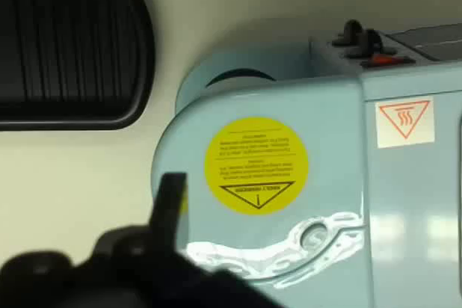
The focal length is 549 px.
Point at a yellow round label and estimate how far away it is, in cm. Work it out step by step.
Pixel: (256, 165)
Endpoints: (204, 165), (309, 165)
Apparent size = 309 - 204 = 105 px
Real size ≈ 6.5 cm
Distance from the camera = focal length · real size / apparent size = 549 · 6.5 / 105 = 34.0 cm
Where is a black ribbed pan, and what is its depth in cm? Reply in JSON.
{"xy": [13, 49], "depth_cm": 54.1}
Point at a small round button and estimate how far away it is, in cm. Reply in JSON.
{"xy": [314, 235], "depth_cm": 35.5}
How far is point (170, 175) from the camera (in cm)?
15.1
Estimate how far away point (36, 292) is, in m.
0.10
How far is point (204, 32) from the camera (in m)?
0.53
